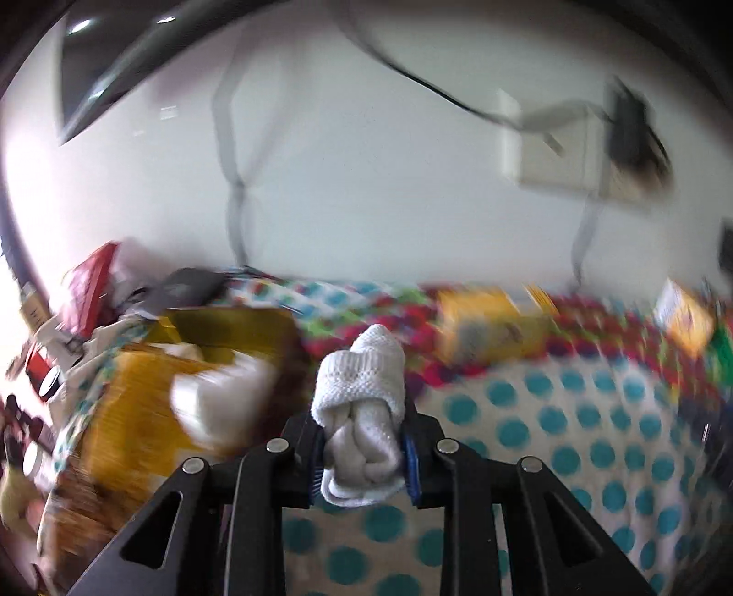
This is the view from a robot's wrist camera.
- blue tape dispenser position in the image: no blue tape dispenser in view
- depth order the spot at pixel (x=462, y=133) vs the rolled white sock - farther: the spot at pixel (x=462, y=133)
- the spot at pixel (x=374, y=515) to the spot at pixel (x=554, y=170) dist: 299 mm
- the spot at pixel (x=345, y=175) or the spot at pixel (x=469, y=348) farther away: the spot at pixel (x=345, y=175)
